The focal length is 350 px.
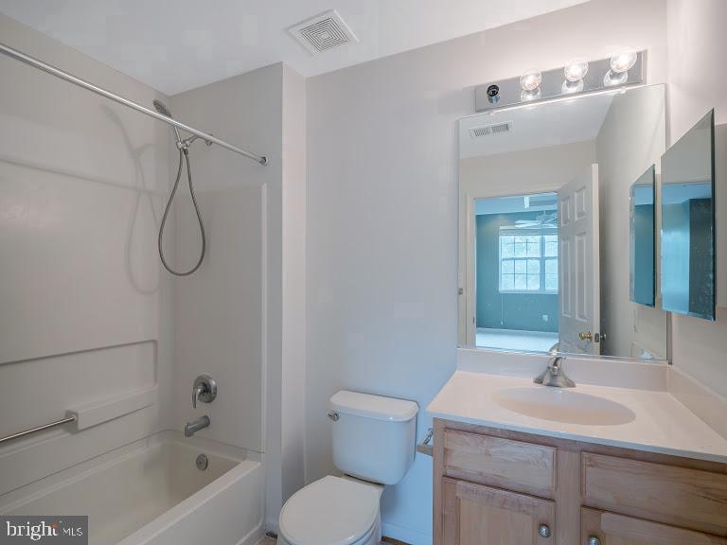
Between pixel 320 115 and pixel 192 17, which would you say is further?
pixel 320 115

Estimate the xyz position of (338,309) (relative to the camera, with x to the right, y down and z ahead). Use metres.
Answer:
(-0.14, 0.21, 1.98)

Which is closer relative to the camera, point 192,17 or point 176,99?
point 192,17

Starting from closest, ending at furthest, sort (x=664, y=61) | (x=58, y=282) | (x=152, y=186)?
(x=664, y=61), (x=58, y=282), (x=152, y=186)

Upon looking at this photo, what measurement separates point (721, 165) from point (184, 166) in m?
2.46

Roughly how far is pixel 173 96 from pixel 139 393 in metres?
1.84

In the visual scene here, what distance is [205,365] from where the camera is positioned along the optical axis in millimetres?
2082

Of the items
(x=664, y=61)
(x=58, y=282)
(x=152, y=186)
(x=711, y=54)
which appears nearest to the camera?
(x=711, y=54)

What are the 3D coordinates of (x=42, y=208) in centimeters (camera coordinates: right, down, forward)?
(-149, -30, 164)

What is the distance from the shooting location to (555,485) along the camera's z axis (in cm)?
108

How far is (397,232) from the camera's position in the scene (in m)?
1.83

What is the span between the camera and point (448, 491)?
1213mm

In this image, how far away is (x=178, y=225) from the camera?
2.22 meters

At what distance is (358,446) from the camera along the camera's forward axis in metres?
1.68

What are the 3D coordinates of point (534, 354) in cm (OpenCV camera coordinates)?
(76, 37, 158)

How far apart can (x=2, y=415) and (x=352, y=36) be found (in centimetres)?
230

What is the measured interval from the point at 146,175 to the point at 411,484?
229 cm

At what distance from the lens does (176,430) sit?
2.18 m

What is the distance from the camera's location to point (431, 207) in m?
1.76

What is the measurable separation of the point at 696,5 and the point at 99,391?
2981 millimetres

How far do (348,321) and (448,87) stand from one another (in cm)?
129

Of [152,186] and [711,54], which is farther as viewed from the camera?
[152,186]

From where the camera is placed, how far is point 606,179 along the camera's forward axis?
1.49 meters
